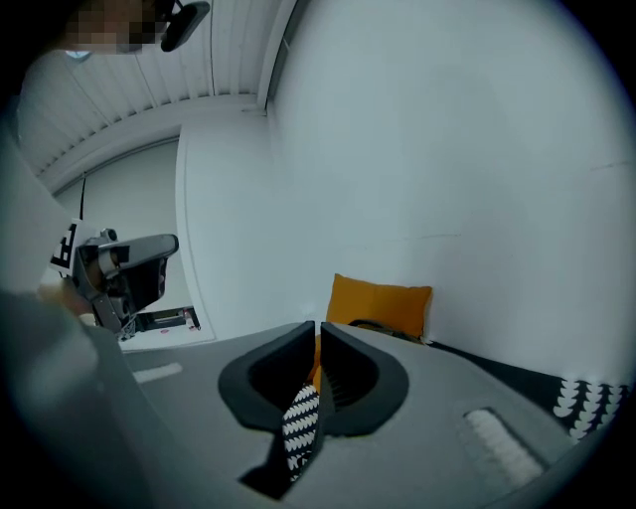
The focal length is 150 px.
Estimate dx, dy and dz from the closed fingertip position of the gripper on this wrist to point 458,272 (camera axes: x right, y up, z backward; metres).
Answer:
(0.311, 0.006, -0.153)

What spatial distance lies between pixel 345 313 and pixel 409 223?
36.4 cm

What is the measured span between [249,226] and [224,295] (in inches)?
26.22

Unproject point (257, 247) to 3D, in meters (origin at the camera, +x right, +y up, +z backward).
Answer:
(-0.554, 0.040, -1.284)

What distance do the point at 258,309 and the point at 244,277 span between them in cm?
32.5

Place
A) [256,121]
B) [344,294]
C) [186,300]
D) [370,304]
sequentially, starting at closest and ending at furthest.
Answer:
[370,304] < [344,294] < [186,300] < [256,121]

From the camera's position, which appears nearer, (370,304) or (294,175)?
(370,304)

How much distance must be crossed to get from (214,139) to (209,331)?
1854 millimetres

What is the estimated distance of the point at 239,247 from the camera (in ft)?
4.03

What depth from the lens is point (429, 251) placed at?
1.050ft

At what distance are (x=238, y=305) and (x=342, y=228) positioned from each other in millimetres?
1189

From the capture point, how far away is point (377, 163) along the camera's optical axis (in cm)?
40.6

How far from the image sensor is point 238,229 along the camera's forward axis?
1.22 meters

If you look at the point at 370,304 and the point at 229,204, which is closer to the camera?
the point at 370,304

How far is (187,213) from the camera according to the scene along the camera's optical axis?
3.450ft

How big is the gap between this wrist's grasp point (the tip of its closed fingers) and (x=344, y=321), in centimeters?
45.0

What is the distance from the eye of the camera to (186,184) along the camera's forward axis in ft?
3.39

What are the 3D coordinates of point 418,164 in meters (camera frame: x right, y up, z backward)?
(0.239, 0.211, -0.296)

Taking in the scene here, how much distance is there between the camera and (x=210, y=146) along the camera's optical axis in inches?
42.95

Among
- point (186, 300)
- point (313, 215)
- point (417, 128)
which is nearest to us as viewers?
point (417, 128)

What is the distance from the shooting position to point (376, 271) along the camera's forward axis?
0.50 metres

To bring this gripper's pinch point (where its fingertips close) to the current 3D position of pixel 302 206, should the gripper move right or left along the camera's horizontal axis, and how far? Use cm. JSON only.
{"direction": "left", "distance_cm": 10.2}

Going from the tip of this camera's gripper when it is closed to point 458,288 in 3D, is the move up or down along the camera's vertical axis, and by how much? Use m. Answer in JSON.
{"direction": "down", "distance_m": 0.031}

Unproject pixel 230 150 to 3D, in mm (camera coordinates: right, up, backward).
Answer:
(-871, 978, -1167)

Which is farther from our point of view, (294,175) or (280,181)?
(280,181)

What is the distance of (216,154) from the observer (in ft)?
3.67

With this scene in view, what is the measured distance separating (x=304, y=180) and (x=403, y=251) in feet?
2.32
